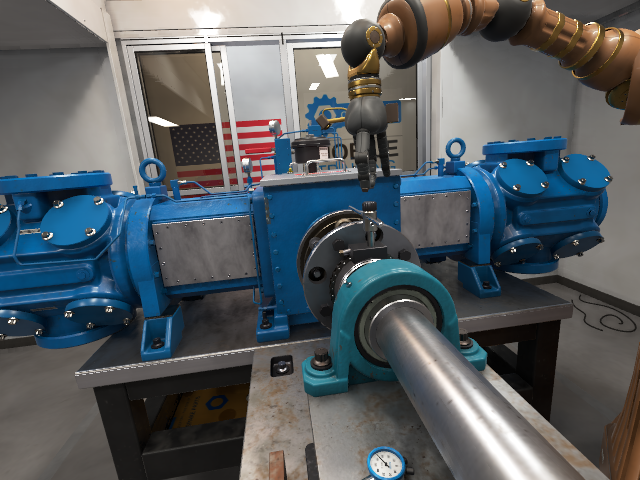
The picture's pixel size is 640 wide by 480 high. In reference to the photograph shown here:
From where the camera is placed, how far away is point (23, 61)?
2.13 meters

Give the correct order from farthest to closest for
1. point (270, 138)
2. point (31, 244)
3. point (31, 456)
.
point (270, 138)
point (31, 456)
point (31, 244)

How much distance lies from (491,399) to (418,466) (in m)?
0.15

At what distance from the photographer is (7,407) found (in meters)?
1.85

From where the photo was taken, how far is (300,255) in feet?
2.70

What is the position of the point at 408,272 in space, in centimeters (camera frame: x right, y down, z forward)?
(13.2, 4.8, 47.8)

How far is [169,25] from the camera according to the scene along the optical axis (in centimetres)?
223.7

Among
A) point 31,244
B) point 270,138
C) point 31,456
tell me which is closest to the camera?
point 31,244

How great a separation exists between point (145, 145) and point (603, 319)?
3.55 meters

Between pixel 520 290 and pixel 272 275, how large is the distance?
948mm

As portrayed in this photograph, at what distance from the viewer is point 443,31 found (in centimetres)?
56.4

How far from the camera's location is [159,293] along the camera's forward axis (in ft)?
3.31

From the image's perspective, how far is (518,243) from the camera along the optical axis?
1.23 m

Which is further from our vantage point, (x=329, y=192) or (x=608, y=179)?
(x=608, y=179)

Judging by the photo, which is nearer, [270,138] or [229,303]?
[229,303]

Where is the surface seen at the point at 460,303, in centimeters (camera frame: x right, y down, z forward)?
(51.0, 23.1, 116.6)

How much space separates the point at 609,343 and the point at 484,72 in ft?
6.74

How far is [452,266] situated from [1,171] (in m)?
3.03

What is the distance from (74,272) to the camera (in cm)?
94.3

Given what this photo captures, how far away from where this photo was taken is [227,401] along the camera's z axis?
4.444 feet

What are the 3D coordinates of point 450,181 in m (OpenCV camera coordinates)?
(0.504, -0.226, 1.239)

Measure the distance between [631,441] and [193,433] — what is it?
134.6cm

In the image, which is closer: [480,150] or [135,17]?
[135,17]
